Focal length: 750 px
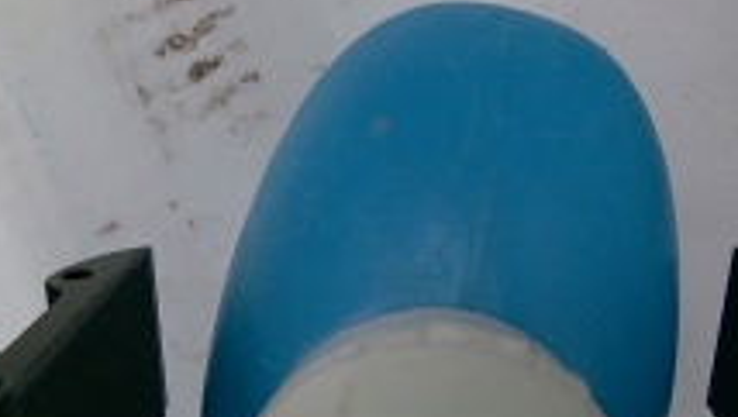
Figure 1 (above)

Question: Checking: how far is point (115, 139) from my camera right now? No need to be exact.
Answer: 0.25 meters from the camera.

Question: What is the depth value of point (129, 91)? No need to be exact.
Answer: Somewhere near 0.24 meters.

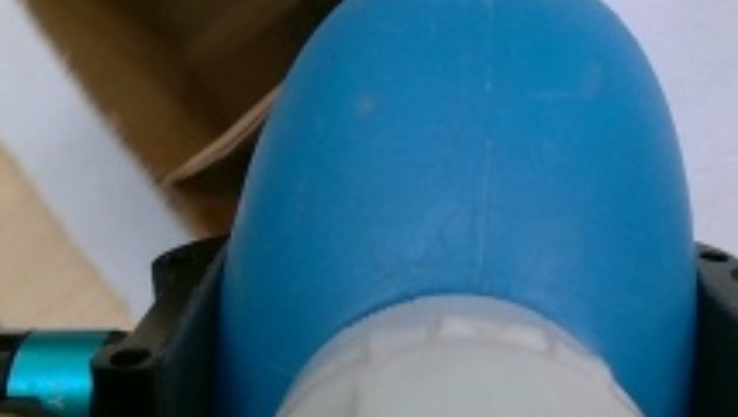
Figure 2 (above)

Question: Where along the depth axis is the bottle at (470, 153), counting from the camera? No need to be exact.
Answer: Approximately 0.08 meters.

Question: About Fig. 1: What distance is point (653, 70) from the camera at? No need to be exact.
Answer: I'd estimate 0.23 meters.

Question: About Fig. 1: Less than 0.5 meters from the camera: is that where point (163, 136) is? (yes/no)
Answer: yes

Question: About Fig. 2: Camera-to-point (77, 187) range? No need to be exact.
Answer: Estimated at 0.45 meters.

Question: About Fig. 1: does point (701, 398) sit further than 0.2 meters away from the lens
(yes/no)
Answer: yes

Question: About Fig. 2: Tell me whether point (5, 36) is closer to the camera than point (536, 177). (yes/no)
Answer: no

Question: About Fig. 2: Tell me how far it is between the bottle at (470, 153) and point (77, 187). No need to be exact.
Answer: The distance is about 0.41 meters.

